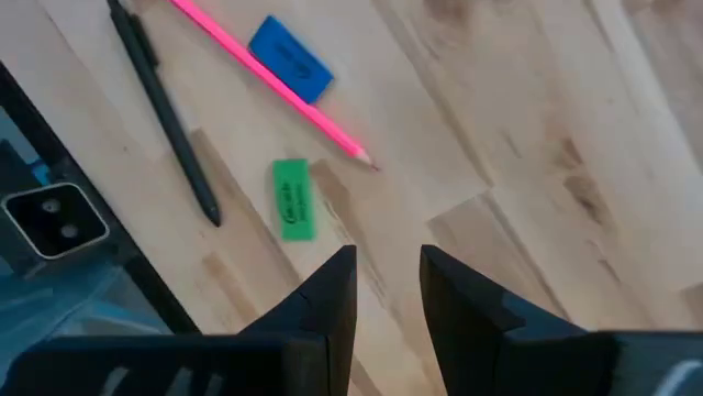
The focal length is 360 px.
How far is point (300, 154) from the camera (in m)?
0.210
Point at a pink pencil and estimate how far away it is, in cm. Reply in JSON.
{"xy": [269, 80], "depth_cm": 19.7}
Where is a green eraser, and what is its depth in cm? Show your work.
Pixel: (292, 198)
Edges: (289, 158), (299, 240)
Size in pixels = √((299 - 289)² + (240 - 158)²) = 83 px
Physical size ≈ 5.1 cm
Depth = focal length × physical size / size in pixels = 360 × 5.1 / 83 = 22.1 cm
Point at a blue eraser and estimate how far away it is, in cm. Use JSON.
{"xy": [292, 57], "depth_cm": 19.3}
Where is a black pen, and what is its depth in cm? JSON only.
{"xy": [165, 105], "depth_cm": 21.3}
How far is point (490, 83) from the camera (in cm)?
18.4
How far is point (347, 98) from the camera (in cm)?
19.8
